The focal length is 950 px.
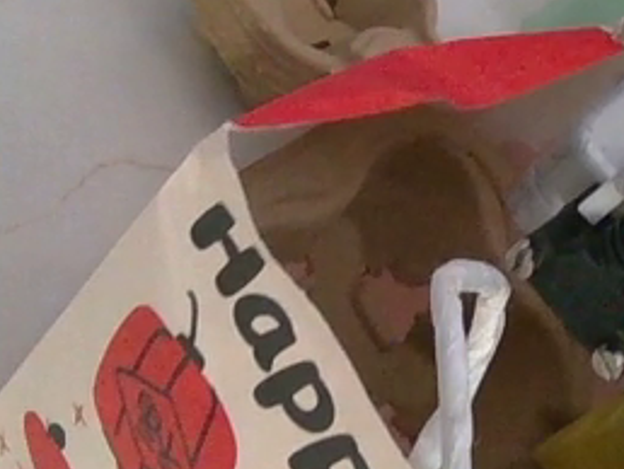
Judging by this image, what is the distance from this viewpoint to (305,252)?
0.251 metres

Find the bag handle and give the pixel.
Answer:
[453,380]

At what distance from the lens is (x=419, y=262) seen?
0.254 metres

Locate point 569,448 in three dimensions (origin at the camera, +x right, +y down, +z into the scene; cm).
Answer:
(6.0, 5.0, 21.8)

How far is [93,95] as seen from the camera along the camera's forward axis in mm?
449

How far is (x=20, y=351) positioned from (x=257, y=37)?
159 mm

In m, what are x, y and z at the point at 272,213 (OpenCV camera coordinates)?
(-0.008, -0.005, 0.207)

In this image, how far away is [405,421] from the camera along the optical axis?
0.844 ft

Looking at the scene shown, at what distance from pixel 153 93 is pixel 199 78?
0.026 metres

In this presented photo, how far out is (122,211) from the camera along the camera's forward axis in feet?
1.416

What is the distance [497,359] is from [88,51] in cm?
28.3

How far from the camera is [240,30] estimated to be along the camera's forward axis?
1.369 feet

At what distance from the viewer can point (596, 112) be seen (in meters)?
0.135

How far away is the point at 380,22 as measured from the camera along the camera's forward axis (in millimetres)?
471
